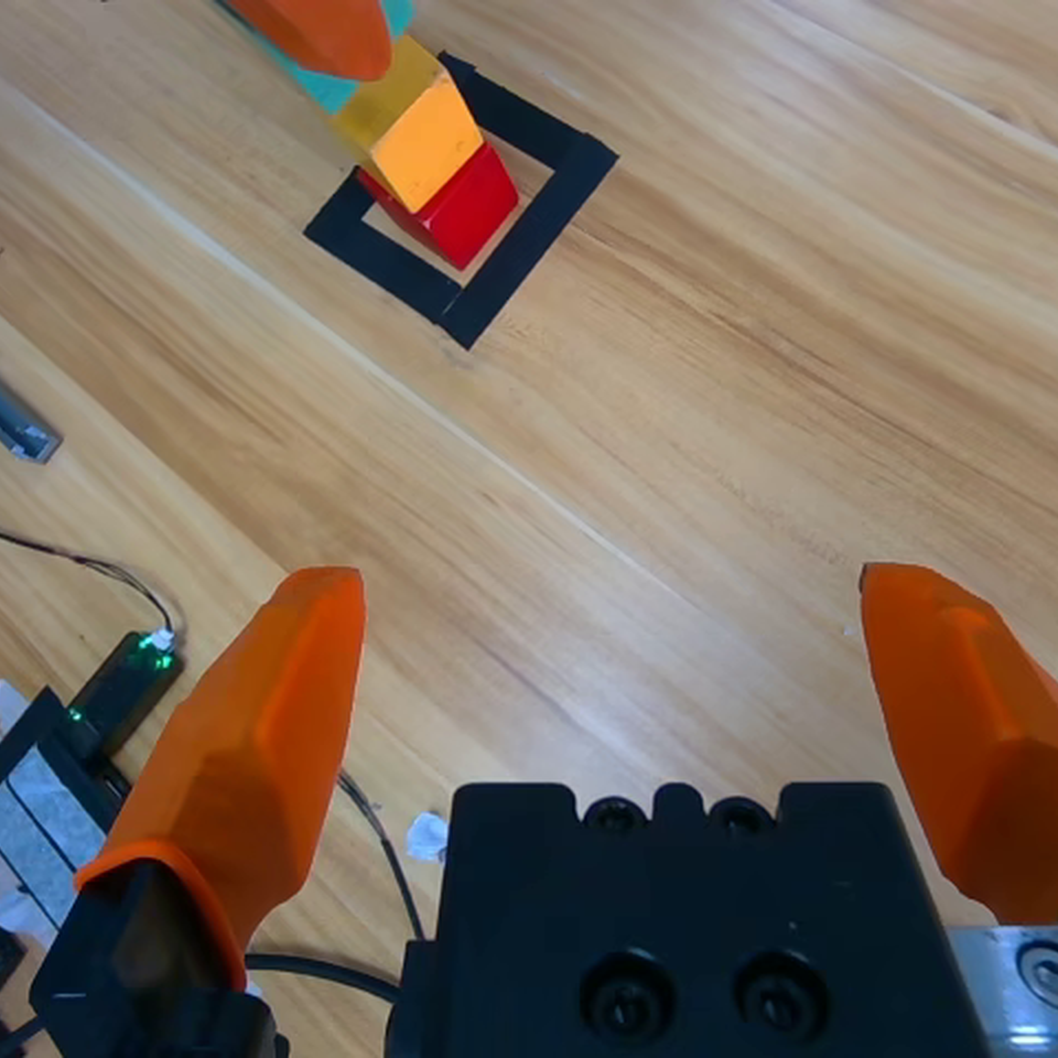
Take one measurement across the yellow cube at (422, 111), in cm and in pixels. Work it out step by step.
True span: about 4.2 cm
Opposite edges: (366, 170), (453, 79)
Apparent span = sqrt((453 - 366)^2 + (170 - 79)^2) = 126 px
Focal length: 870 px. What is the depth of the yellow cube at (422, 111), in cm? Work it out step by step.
Distance from the camera = focal length * true span / apparent span = 870 * 4.2 / 126 = 29.0 cm
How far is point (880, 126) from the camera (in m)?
0.334
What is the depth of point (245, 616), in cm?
36.1
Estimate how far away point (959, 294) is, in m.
0.317
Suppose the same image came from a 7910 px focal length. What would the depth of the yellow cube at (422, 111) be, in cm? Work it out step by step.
Distance from the camera = focal length * true span / apparent span = 7910 * 4.2 / 126 = 263.7 cm
